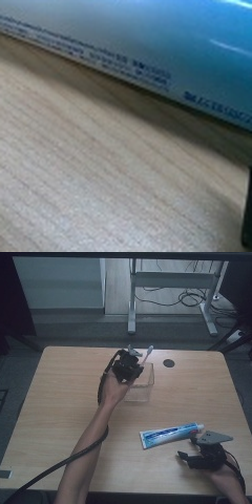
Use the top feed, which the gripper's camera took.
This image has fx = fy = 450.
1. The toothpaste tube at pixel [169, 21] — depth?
It's roughly 108 mm from the lens.
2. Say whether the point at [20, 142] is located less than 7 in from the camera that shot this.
yes
